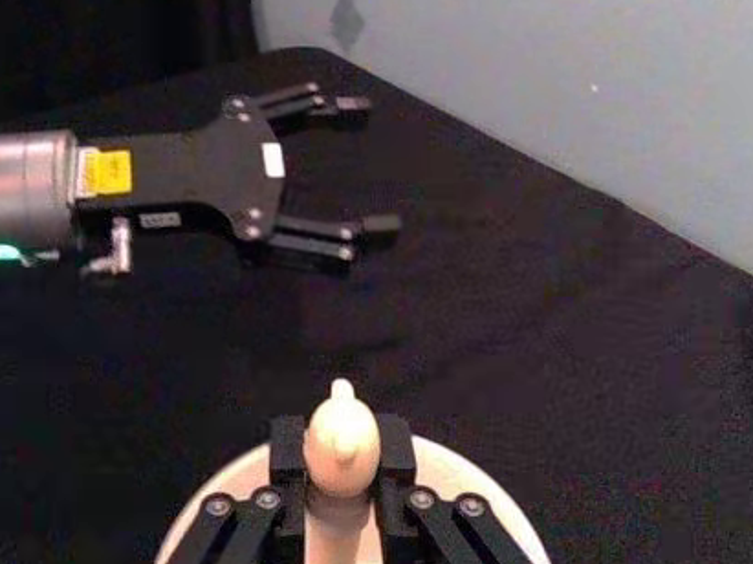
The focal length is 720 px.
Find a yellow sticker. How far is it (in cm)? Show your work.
Pixel: (103, 171)
Endpoints: (79, 173), (130, 173)
Size in pixels = 130 - 79 = 51 px
Real size ≈ 2.3 cm
Distance = focal length · real size / size in pixels = 720 · 2.3 / 51 = 32.5 cm
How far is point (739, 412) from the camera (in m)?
0.360
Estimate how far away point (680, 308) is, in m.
0.425
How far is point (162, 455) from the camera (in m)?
0.366
